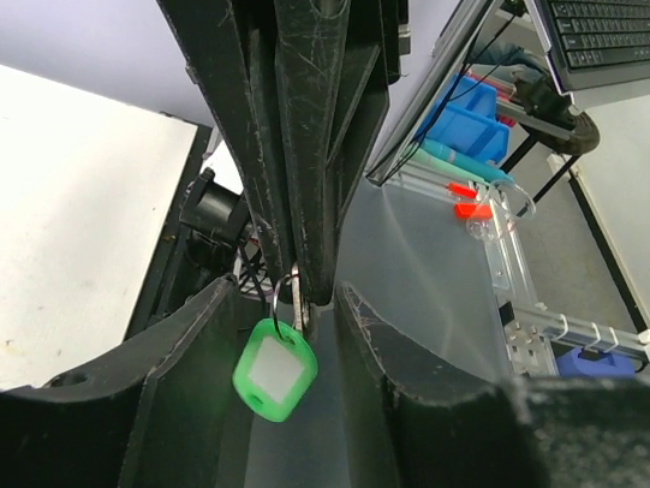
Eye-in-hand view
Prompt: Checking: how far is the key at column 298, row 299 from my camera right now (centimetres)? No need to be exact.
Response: The camera is 13 cm from the key at column 298, row 299.

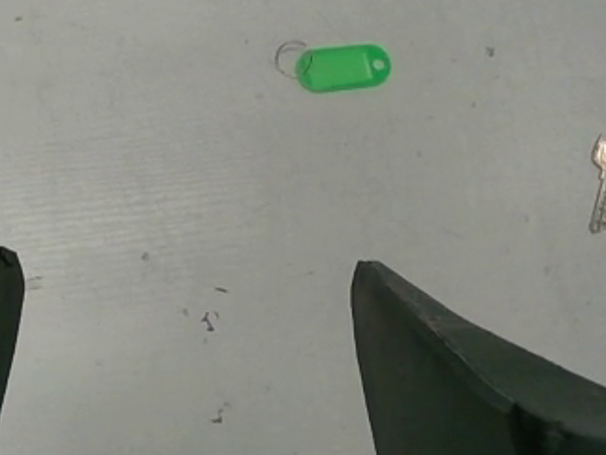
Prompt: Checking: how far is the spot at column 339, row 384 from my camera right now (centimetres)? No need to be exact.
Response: The camera is 35 cm from the spot at column 339, row 384.

